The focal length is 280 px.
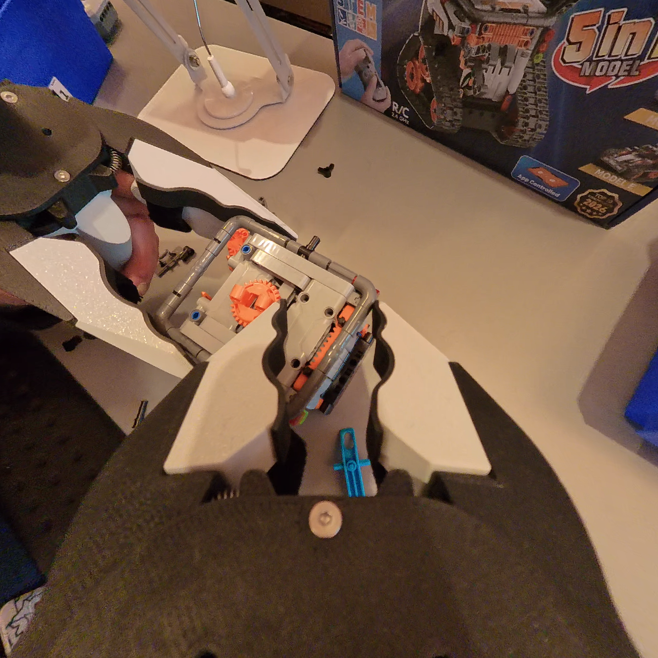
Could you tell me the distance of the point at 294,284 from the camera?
0.153 meters

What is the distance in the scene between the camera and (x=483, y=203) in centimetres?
26.8

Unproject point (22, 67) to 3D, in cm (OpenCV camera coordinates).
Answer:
(-33.5, -28.6, 30.2)

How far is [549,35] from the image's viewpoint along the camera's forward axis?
0.175m

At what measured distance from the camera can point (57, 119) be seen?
137mm

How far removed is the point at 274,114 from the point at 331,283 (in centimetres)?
30.2

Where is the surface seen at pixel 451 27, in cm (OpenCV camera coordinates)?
(9.2, -22.6, 20.7)

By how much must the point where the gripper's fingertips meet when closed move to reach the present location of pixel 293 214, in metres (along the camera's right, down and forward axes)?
(-0.038, -0.107, 0.140)

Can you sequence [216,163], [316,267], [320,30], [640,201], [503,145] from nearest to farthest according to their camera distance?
1. [316,267]
2. [640,201]
3. [503,145]
4. [216,163]
5. [320,30]

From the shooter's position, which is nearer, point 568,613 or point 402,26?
point 568,613

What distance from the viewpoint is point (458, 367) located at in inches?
3.55

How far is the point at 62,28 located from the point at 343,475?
1.956 feet

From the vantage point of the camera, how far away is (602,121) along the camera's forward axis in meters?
0.190

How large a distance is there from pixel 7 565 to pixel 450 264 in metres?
0.417

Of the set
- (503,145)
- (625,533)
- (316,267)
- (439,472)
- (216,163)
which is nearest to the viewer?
(439,472)

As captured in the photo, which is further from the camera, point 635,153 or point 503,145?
point 503,145

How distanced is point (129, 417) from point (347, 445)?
200mm

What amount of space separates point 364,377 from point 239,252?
0.141m

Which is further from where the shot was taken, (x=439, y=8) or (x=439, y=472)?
(x=439, y=8)

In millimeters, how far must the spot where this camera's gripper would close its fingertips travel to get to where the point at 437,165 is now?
234

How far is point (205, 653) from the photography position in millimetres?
36

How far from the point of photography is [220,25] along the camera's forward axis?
0.396 m

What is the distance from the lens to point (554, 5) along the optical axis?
0.538 ft

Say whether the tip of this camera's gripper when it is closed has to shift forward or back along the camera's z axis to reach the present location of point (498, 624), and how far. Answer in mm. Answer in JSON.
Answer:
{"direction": "back", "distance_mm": 114}

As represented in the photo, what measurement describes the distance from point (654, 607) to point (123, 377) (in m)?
0.432

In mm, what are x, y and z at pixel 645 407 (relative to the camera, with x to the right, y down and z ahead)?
(215, 53, 188)

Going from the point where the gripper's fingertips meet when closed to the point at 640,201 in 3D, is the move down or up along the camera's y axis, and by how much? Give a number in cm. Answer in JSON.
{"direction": "up", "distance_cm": 8.3}
